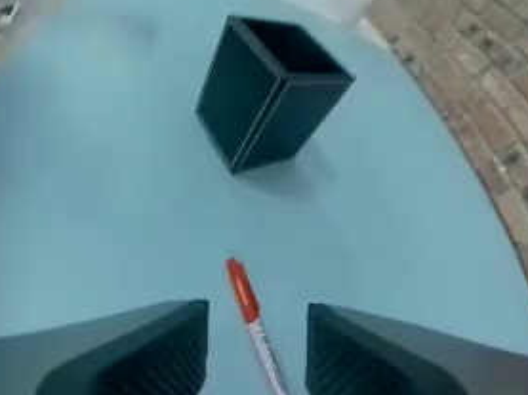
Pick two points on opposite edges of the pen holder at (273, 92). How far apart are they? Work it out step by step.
True size ≈ 13.8 cm
Opposite edges: (215, 145), (305, 31)
Size in the image = √((305 - 215)² + (145 - 31)²) = 145 px
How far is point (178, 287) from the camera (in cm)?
18.2
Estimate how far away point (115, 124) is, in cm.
24.3
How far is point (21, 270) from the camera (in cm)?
14.6
